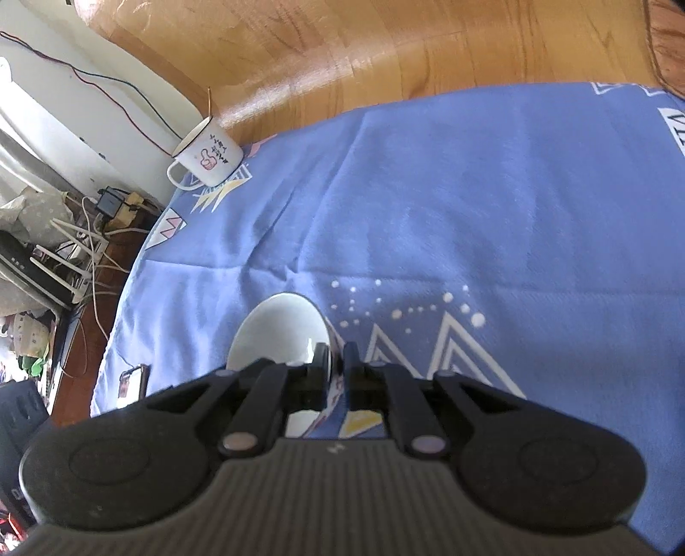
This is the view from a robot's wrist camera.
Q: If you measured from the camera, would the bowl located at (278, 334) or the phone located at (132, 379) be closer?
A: That's the bowl.
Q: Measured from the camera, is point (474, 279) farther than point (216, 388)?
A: yes
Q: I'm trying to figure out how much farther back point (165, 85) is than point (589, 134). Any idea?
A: I'd say 12.1 inches.
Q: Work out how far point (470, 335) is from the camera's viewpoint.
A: The camera is 6.3 inches from point (470, 335).
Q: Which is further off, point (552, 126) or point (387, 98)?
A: That's point (387, 98).
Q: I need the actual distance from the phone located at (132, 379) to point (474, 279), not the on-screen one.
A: Estimated: 15.3 inches.
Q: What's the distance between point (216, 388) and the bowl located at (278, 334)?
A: That's roughly 4.3 inches.
